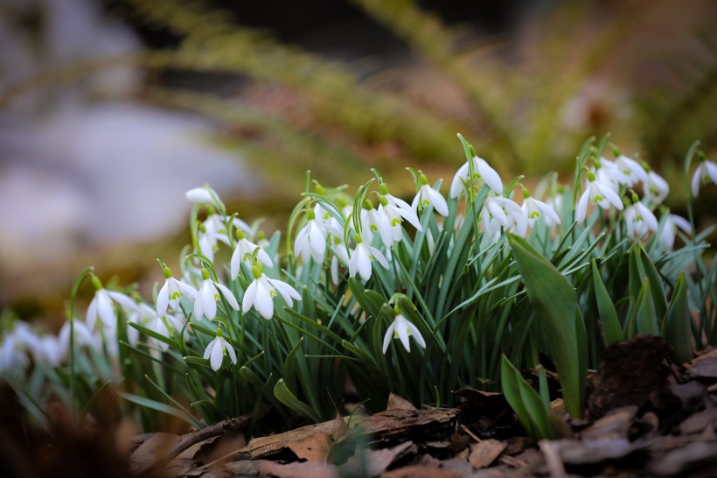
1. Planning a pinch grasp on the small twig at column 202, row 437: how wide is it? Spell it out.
five millimetres
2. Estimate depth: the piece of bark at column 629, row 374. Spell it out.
four hundred nineteen millimetres
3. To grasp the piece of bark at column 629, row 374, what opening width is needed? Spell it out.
thirty-four millimetres
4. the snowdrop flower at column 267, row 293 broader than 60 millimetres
no
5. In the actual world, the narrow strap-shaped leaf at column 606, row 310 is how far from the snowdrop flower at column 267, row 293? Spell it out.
one hundred sixty-seven millimetres
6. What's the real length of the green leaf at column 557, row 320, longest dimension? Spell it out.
eighty-nine millimetres
